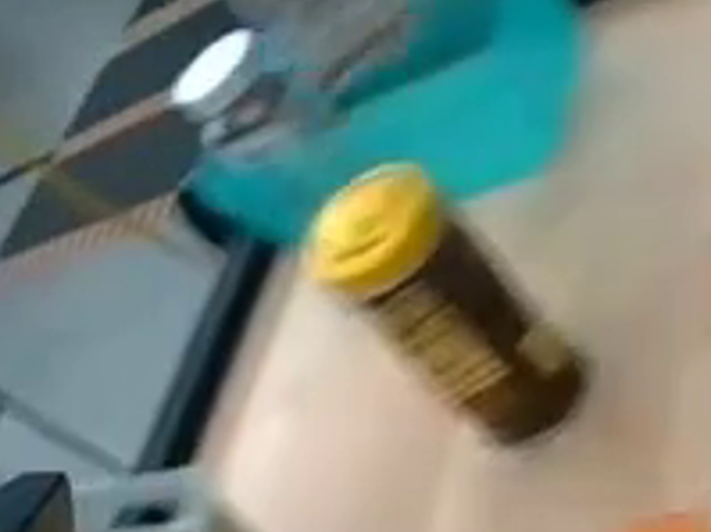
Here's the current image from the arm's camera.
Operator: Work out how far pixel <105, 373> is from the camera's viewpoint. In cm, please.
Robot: around 258.6 centimetres
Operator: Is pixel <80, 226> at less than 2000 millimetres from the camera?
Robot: no
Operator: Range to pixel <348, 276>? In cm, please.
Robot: around 37.7 centimetres
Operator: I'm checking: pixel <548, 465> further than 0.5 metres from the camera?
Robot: no
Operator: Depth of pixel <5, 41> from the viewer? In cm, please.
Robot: around 506.7 centimetres
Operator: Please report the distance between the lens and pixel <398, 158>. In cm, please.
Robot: around 54.7 centimetres
